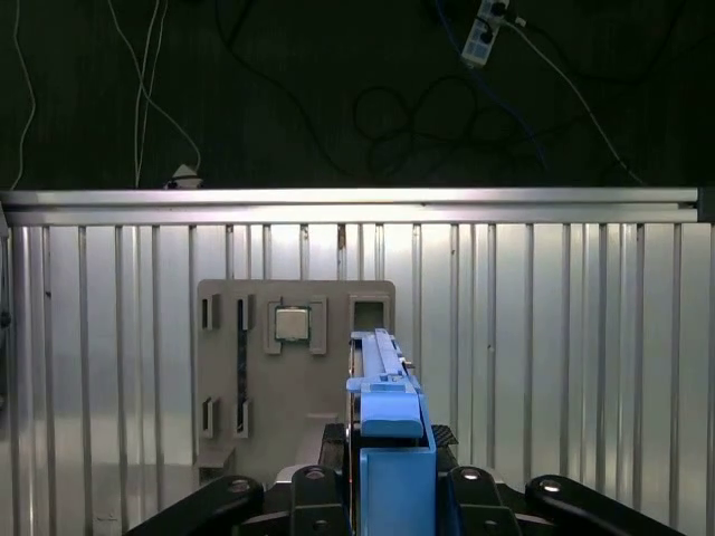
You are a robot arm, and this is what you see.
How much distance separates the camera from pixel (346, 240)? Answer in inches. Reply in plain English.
Maybe 19 in.
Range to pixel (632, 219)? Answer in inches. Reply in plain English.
Around 18 in.
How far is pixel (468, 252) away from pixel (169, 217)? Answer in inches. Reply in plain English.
Just about 13 in.
